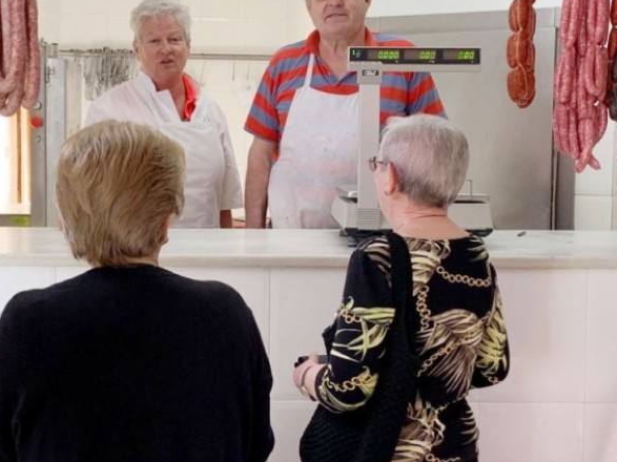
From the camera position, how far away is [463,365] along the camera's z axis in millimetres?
2158

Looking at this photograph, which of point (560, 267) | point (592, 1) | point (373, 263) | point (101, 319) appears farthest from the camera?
point (592, 1)

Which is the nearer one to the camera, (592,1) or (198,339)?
(198,339)

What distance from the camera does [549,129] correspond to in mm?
5061

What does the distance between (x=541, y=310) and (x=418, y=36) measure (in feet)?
8.88

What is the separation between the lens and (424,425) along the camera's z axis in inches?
84.8

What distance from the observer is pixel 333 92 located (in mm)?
4116

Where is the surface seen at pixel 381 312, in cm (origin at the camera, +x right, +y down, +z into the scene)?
(15, 17, 205)

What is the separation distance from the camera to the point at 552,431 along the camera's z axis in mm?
2892

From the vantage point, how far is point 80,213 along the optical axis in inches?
64.8

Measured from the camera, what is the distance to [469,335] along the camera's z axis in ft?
7.03

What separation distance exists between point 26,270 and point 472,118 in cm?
305

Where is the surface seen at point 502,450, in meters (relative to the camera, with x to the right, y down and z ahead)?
(0.57, 0.65, 2.88)

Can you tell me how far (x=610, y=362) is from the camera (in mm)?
2892

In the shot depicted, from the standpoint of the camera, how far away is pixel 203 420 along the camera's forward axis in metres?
1.67

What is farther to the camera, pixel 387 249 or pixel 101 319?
pixel 387 249

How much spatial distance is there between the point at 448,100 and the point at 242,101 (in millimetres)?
1896

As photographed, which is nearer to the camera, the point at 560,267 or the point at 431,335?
the point at 431,335

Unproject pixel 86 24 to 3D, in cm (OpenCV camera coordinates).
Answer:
(-150, -140, 639)

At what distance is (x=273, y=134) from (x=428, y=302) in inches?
89.5

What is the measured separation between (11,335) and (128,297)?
0.21 metres

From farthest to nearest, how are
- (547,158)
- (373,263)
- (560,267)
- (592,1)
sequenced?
(547,158) → (592,1) → (560,267) → (373,263)

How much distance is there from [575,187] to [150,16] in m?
2.26
